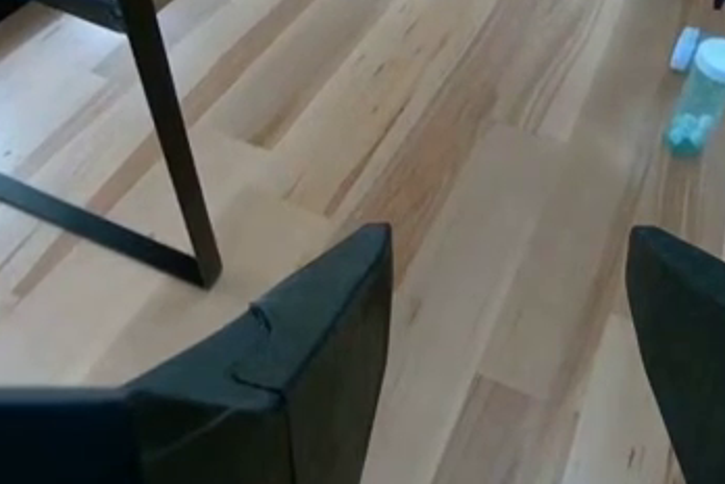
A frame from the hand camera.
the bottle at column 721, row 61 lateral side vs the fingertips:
right
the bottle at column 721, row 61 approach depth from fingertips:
8.9 inches
